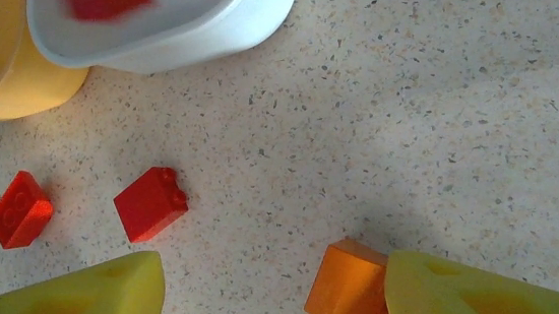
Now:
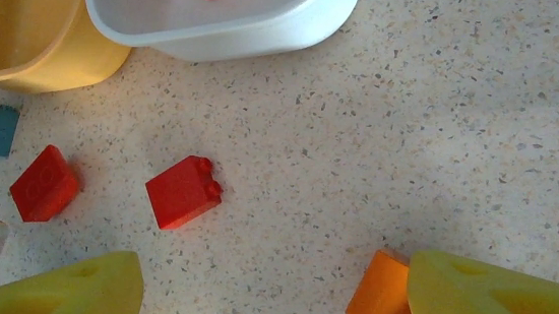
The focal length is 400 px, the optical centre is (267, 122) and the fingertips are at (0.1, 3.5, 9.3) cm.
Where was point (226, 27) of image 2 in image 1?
[163, 38]
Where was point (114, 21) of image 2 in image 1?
[57, 46]
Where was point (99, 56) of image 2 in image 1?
[55, 78]
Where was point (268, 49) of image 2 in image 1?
[215, 53]
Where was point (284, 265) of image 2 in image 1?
[252, 266]
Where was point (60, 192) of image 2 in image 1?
[36, 216]
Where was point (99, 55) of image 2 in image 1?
[55, 77]
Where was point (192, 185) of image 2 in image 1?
[157, 195]
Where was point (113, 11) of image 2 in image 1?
[58, 34]
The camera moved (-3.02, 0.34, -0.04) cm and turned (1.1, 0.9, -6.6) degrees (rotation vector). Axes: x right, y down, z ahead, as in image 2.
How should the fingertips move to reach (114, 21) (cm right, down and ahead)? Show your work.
Match in image 1: (57, 46)
Lens distortion: small
With the camera's turn undone = (57, 46) rotated by (-1.1, -0.9, 6.6) degrees = (60, 29)
Parallax in x = 60 − 114 = -54 px
Pixels from centre = 60 − 267 = -207 px
Depth = (focal length × move right − pixels from centre × move ahead) / parallax = (400 × (-3.02) − (-207) × (-0.04)) / (-54) = (-1208 − 8.28) / (-54) = -1216.28 / (-54) = 22.5 cm
Right of the camera = (x − centre x) × depth / focal length = (114 − 267) × 22.5 / 400 = -8.6 cm
Down from the camera = (y − centre y) × depth / focal length = (21 − 122) × 22.5 / 400 = -5.7 cm
From the fingertips = (right, down, depth) − fingertips = (-8.6, -5.7, 22.5) − (0.1, 3.5, 9.3) = (-8.7, -9.2, 13.2) cm
Would the fingertips close on that exact spot? no
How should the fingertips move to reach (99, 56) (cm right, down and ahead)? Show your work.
Match in image 1: (55, 78)
Lens distortion: small
With the camera's turn undone = (55, 78) rotated by (-1.1, -0.9, 6.6) degrees = (54, 61)
Parallax in x = 54 − 99 = -45 px
Pixels from centre = 54 − 267 = -213 px
Depth = (focal length × move right − pixels from centre × move ahead) / parallax = (400 × (-3.02) − (-213) × (-0.04)) / (-45) = (-1208 − 8.52) / (-45) = -1216.52 / (-45) = 27.0 cm
Right of the camera ≈ -11.5 cm
Down from the camera ≈ -4.6 cm
From the fingertips = (right, down, depth) − fingertips = (-11.5, -4.6, 27.0) − (0.1, 3.5, 9.3) = (-11.6, -8.1, 17.7) cm
Would the fingertips close on that exact spot? no
